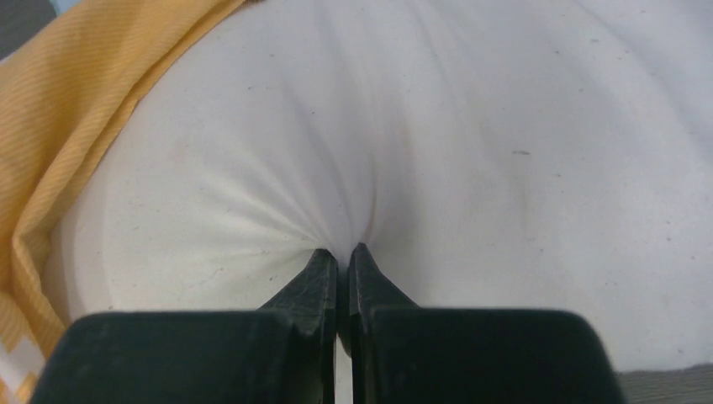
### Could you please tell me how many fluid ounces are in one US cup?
There are 8 US fluid ounces in one US cup.

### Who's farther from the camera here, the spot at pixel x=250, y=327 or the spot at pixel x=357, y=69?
spot at pixel x=357, y=69

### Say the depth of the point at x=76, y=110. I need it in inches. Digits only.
7.6

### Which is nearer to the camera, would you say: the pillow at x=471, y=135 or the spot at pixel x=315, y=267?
spot at pixel x=315, y=267

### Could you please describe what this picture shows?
A black two-fingered gripper is pinching a large piece of white fabric, with a yellow-orange cloth on the left.

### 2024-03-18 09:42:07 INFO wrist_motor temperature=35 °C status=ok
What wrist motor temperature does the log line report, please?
35 °C

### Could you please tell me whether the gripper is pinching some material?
Yes, it is.

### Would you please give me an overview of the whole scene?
White fabric fills most of the view, with creases spreading out from where the black gripper fingers pinch it. A yellow-orange cloth lies along the left side. Small areas of a grey surface show near the corners.

